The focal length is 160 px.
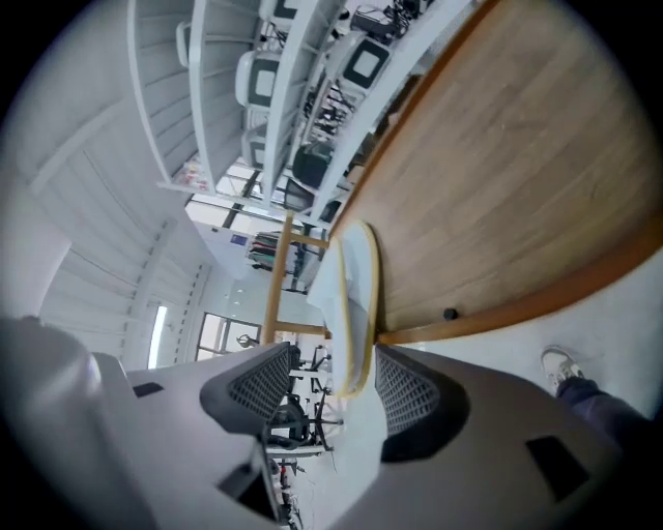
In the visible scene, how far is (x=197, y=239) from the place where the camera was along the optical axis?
2.62 meters

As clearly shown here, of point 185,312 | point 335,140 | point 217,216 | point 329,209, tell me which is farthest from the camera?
point 217,216

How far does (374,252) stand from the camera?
0.21 m

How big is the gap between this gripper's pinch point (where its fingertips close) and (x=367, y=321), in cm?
8.7

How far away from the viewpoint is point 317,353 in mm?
2082

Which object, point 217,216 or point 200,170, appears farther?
point 217,216

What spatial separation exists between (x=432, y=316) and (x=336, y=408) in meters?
1.96

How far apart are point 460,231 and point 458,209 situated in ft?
0.07

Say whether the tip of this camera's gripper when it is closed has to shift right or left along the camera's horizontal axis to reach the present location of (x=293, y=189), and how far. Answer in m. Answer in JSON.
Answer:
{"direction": "left", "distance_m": 0.348}

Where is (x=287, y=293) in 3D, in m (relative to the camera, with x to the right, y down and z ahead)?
(-1.047, 0.617, 3.772)

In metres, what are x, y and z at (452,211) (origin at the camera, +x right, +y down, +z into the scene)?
(0.106, -0.050, 0.112)

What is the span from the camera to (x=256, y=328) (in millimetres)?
3735

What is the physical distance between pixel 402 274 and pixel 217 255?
4699mm

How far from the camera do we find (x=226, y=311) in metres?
3.11

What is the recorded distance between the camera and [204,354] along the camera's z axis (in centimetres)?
296.2

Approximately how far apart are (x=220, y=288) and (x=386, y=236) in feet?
14.14

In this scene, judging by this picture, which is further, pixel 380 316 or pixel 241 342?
pixel 241 342

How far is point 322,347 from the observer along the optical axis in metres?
2.12

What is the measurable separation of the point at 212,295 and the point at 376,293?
170.52 inches

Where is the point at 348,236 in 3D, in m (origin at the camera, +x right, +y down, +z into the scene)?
(0.036, -0.062, 0.296)

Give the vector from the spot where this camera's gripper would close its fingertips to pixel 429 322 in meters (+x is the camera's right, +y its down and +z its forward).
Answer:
(0.093, -0.006, 0.012)

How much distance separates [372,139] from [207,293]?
14.285ft

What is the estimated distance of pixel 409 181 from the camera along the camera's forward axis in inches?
6.56

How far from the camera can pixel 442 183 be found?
0.398ft

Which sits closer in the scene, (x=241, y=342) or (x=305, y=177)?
(x=305, y=177)

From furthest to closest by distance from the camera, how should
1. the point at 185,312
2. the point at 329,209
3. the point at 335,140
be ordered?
1. the point at 185,312
2. the point at 329,209
3. the point at 335,140

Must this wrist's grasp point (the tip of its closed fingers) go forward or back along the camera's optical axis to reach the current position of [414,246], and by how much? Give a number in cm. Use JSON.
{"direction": "forward", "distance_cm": 4.4}
